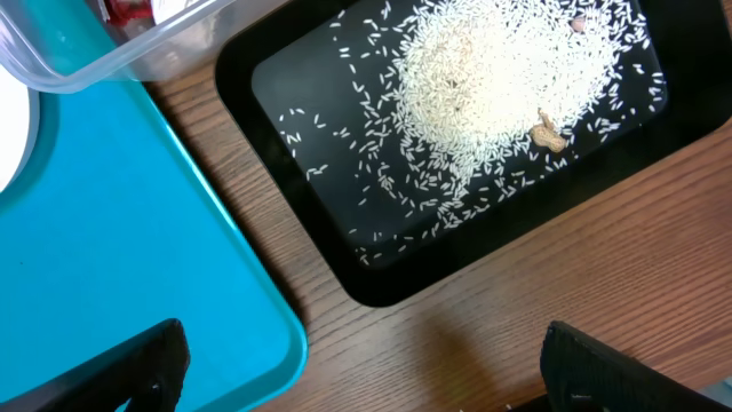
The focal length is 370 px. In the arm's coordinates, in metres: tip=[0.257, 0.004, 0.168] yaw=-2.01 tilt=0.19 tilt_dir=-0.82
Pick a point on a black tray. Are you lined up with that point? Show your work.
Black tray: pixel (687, 22)
Going straight down, the gripper lands at: (346, 193)
Offset right in the picture ≈ 0.209 m
Offset up in the picture ≈ 0.110 m
Picture right, in the arm's axes = (cos(yaw), sin(yaw)) = (cos(-2.01), sin(-2.01)) = (-0.425, -0.905)
Picture up, in the arm's axes = (-sin(yaw), cos(yaw)) = (0.905, -0.425)
Move = offset right × picture right + offset up × picture up = 0.209 × (-0.425, -0.905) + 0.110 × (0.905, -0.425) = (0.011, -0.236) m
New position = tip + move = (0.257, 0.004) + (0.011, -0.236) = (0.268, -0.232) m
Distance to move = √(0.011² + (-0.236)²) = 0.236 m
Lined up (within 0.02 m)? 0.236 ≥ 0.02, so no
